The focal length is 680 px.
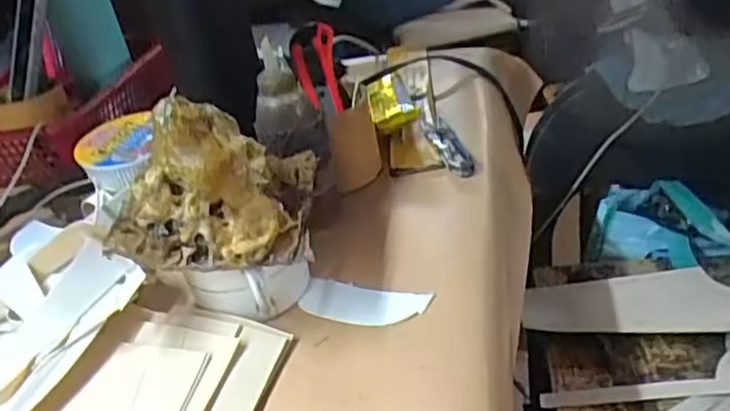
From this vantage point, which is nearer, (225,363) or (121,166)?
(225,363)

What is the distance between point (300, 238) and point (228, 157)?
2.62 inches

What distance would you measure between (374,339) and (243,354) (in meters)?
0.083

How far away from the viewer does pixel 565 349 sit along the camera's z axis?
598 mm

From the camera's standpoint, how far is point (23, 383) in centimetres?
42.2

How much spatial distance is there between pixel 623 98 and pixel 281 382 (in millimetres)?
515

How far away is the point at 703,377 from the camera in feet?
1.800

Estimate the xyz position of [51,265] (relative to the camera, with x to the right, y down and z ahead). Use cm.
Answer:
(-23.2, 4.4, 50.3)

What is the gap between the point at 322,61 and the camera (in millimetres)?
587

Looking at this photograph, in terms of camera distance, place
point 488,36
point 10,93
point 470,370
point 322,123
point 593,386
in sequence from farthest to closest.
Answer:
1. point 488,36
2. point 10,93
3. point 593,386
4. point 322,123
5. point 470,370

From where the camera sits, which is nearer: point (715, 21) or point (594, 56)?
point (715, 21)

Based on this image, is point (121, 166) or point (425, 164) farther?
point (425, 164)

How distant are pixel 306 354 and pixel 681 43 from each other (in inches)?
20.11

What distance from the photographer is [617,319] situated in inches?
23.32

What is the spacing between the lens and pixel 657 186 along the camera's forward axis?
76.3cm

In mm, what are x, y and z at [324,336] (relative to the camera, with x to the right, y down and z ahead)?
(-26, 86, 445)

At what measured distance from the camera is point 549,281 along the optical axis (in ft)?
2.297

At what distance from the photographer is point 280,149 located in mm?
507

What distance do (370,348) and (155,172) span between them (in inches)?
6.78

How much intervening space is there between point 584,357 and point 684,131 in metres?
0.303

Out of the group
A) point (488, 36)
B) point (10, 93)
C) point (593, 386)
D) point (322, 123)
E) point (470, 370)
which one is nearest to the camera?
point (470, 370)

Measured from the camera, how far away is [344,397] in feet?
1.307

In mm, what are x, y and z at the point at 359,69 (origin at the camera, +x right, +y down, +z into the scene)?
(-7, -164, 820)
